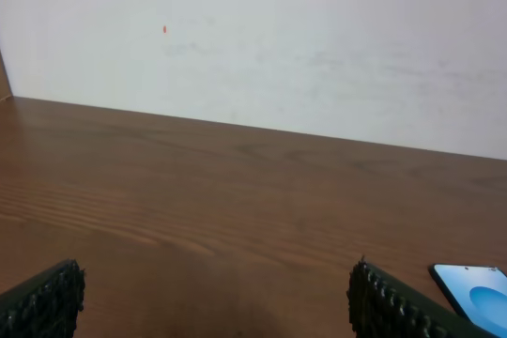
<question>How far are the fingers' ends from the phone @ column 478, row 289?</question>
<answer>About 33.6 centimetres.</answer>
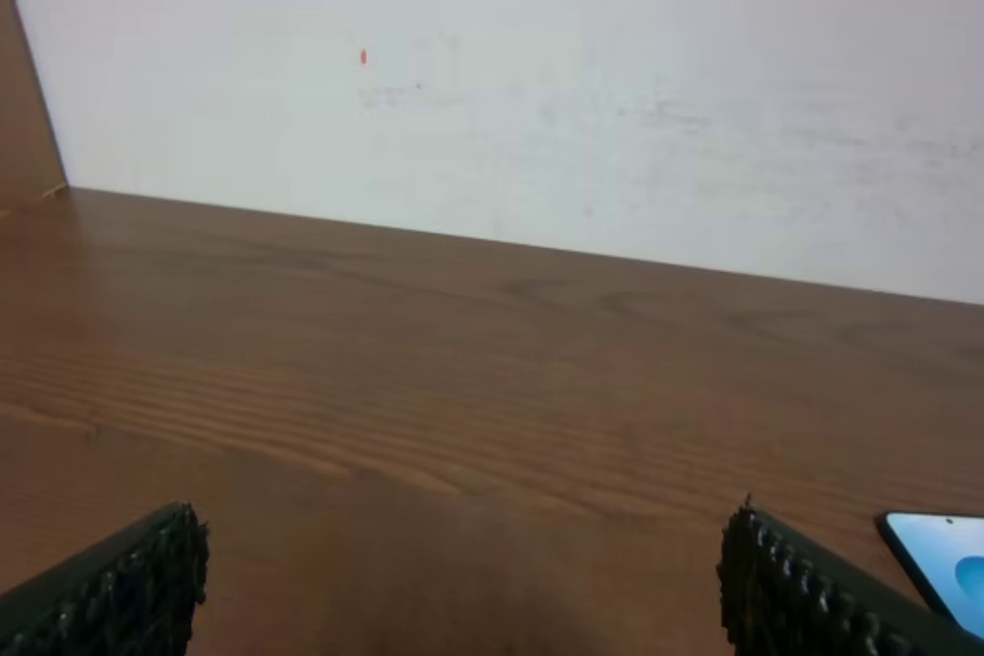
<question>How far are the fingers' ends from the phone @ column 972, row 558?</question>
<answer>About 33.9 centimetres.</answer>
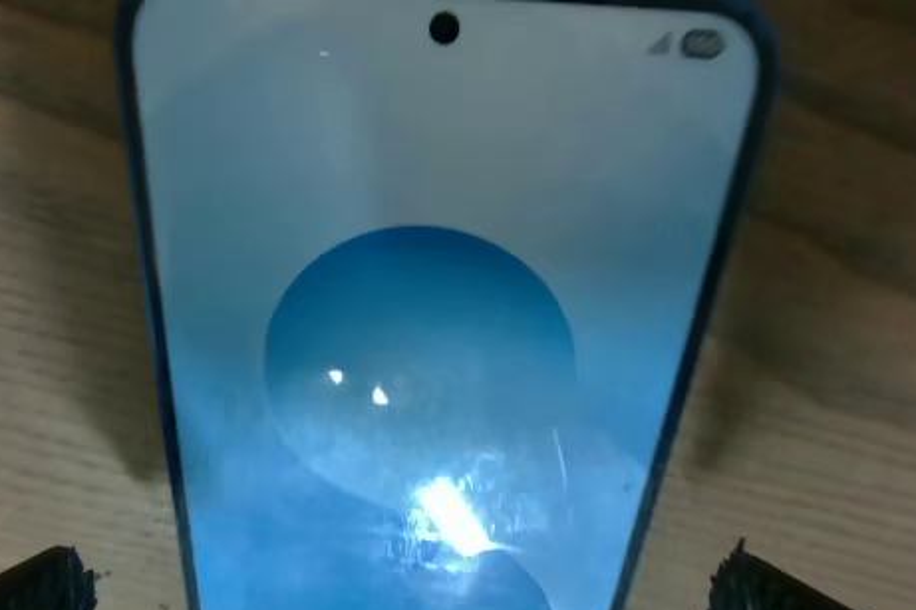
<question>How far are the fingers' ends from the phone @ column 442, row 175?</question>
<answer>About 5.9 centimetres.</answer>
